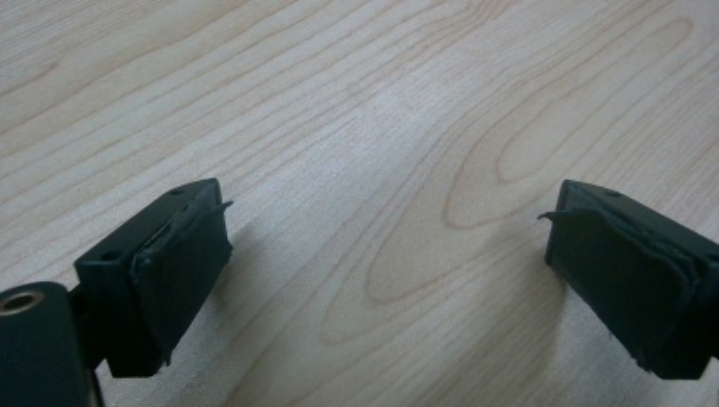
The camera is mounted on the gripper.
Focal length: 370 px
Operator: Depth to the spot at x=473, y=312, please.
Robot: 3.9 inches
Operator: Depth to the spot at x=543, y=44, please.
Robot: 5.3 inches
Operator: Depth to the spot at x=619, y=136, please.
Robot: 4.7 inches
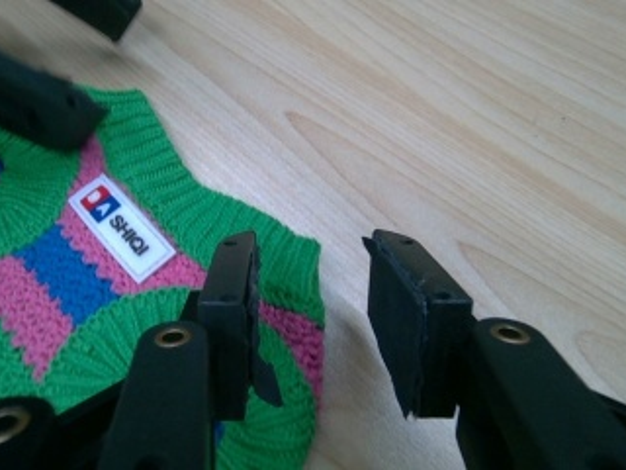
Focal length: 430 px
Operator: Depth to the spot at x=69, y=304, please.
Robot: 4.5 inches
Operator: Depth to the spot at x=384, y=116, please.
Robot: 6.4 inches
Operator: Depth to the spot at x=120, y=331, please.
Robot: 4.3 inches
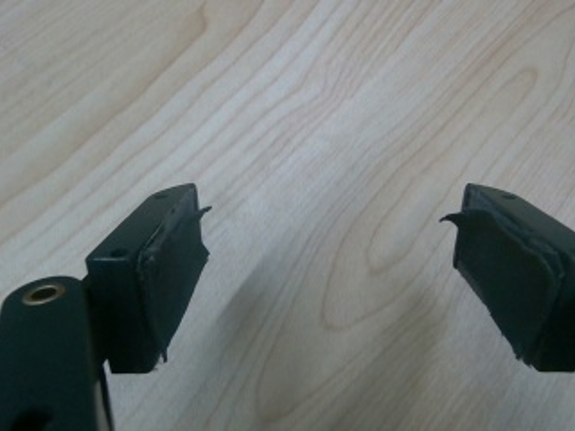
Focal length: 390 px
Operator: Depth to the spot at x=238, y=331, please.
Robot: 4.7 inches
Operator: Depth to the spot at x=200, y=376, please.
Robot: 4.6 inches
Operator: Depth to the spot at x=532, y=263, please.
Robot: 2.7 inches
